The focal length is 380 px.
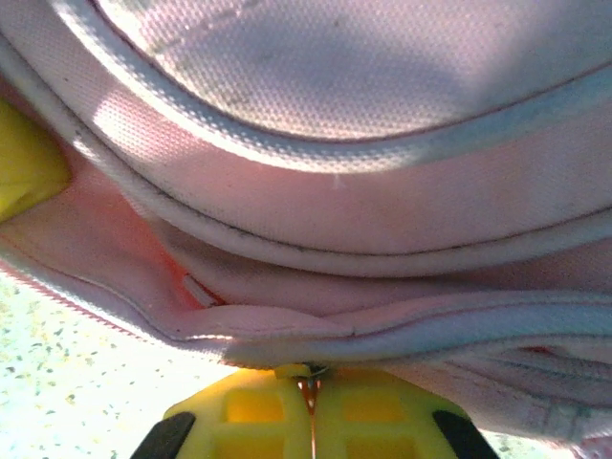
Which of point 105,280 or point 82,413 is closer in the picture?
point 105,280

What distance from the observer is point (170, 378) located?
131 millimetres

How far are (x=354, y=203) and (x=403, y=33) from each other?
1.13 inches

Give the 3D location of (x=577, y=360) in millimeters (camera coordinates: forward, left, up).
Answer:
(81, -59, -28)

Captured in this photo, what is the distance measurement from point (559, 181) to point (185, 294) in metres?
0.077

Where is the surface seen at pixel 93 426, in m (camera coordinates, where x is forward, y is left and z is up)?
(0.131, 0.076, -0.069)

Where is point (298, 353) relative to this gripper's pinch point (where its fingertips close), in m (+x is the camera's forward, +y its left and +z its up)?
(-0.021, 0.003, 0.011)

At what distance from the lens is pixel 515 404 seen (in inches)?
3.32

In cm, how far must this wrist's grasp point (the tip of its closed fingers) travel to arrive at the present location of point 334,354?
2.5

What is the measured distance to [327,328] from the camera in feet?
0.234

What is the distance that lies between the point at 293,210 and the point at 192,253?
28 millimetres

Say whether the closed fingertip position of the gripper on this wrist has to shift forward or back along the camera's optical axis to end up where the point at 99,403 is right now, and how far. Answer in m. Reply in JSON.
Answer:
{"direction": "forward", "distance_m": 0.038}

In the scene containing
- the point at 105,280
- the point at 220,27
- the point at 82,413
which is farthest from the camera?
the point at 82,413

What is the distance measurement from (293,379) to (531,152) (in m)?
0.059

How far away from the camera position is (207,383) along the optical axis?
0.429 ft

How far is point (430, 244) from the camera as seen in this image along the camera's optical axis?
72 mm

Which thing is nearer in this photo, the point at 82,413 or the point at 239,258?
the point at 239,258

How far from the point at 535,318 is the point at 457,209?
2.4cm

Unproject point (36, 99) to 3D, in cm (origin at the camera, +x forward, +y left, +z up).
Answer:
(6.8, 5.0, 2.5)

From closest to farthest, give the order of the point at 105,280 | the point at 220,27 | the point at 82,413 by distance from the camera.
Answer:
the point at 220,27
the point at 105,280
the point at 82,413

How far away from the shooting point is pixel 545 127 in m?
0.056

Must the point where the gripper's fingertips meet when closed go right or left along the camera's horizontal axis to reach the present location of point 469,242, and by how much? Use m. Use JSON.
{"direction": "right", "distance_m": 0.029}

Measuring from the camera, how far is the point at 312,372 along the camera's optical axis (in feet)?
0.246

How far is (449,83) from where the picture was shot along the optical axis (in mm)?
55

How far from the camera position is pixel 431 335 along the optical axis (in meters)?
0.068

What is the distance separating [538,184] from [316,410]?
2.14 inches

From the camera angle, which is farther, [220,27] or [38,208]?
[38,208]
